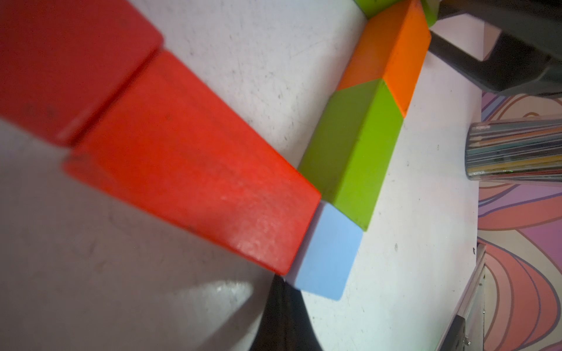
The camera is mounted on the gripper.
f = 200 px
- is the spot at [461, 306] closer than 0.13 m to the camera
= no
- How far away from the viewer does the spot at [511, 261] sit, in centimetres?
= 40.3
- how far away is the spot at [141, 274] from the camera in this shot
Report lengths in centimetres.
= 6.3
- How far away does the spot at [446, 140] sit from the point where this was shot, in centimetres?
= 23.4
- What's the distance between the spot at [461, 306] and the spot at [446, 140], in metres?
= 0.281
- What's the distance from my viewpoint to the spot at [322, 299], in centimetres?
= 11.7
